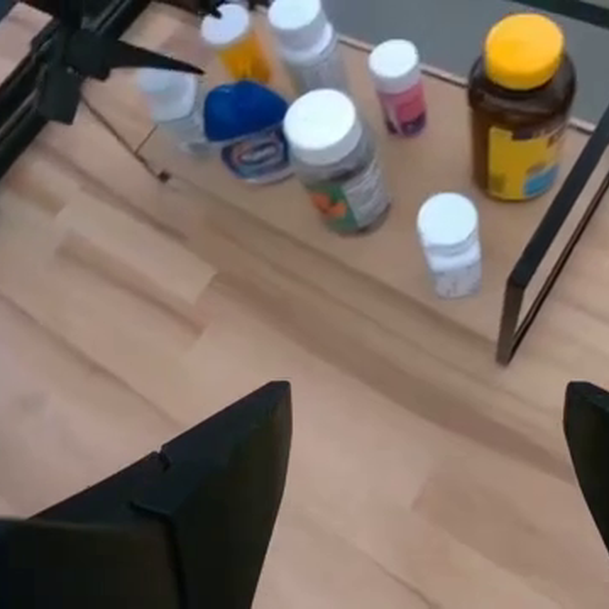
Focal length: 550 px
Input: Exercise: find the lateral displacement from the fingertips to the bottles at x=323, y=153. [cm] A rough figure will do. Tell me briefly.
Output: The off-center distance of the bottles at x=323, y=153 from the gripper centerline is 5 cm left.
